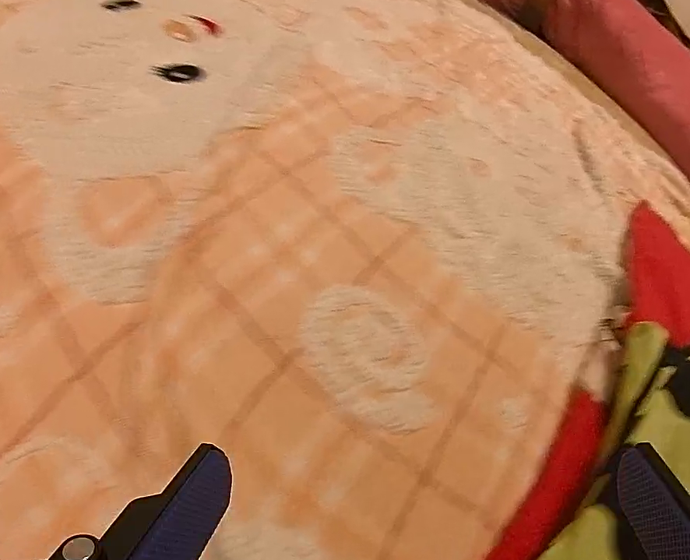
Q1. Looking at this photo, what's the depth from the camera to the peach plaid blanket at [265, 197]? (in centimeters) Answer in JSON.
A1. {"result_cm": 25.3}

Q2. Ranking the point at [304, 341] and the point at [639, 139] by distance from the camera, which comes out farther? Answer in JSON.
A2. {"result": "point at [639, 139]"}

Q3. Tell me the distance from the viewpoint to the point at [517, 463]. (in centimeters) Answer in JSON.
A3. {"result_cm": 20.2}

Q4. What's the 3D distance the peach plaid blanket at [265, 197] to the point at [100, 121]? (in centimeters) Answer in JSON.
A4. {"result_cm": 11.4}

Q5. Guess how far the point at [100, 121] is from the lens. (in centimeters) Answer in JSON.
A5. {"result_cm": 24.4}

